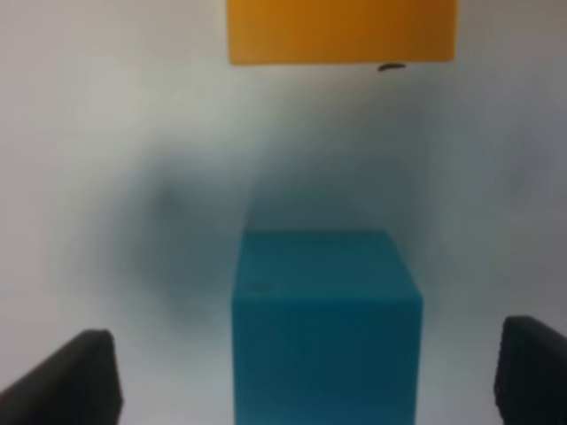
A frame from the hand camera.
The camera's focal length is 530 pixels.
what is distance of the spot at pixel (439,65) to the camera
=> 13.2 cm from the camera.
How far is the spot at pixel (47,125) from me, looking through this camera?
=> The spot at pixel (47,125) sits about 13.5 cm away.
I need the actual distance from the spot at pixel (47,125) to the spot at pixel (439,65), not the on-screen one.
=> 9.9 cm
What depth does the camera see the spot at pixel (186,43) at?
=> Roughly 13.0 cm.
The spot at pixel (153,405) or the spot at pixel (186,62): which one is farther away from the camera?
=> It would be the spot at pixel (153,405).
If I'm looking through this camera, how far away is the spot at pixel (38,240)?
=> Close to 14.4 cm.
